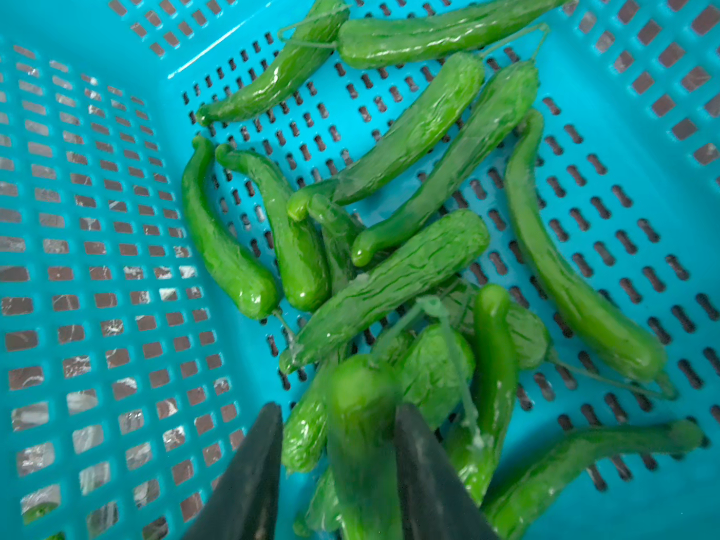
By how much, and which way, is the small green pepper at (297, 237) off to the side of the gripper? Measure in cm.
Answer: 2.1 cm left
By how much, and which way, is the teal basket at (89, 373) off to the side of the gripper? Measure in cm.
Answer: 9.2 cm left
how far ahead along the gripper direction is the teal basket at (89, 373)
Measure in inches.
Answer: 1.2 in
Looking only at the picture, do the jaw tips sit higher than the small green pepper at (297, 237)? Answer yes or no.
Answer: no
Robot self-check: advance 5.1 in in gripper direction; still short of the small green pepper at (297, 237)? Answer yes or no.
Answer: no
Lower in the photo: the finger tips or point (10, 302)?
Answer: the finger tips
